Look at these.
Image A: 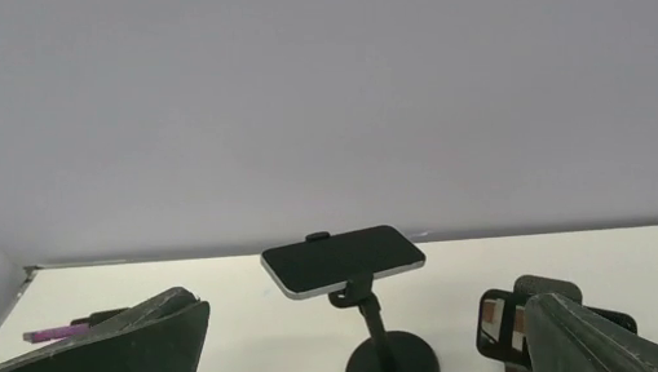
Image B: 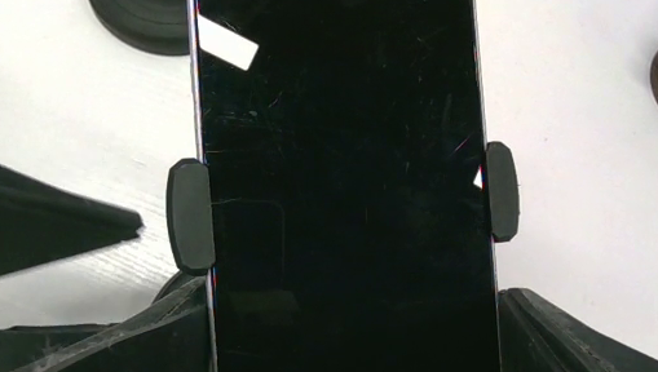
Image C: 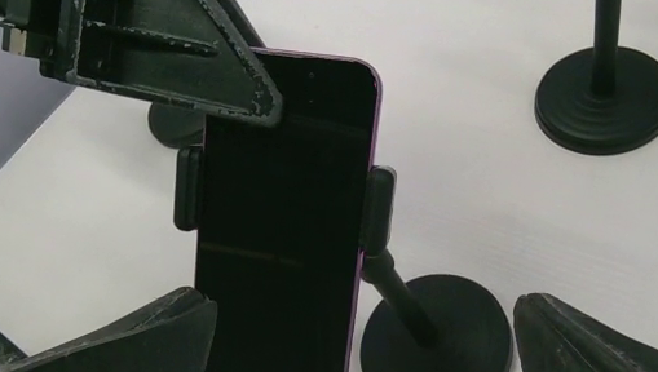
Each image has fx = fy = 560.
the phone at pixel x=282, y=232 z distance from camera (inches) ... 9
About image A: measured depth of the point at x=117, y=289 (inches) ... 35
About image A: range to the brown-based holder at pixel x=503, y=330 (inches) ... 22
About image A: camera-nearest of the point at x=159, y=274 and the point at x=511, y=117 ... point at x=511, y=117
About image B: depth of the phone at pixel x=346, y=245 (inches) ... 5
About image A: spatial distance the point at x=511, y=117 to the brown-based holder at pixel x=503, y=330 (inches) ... 10
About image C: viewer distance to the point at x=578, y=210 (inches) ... 17
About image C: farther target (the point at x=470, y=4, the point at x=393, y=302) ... point at x=470, y=4
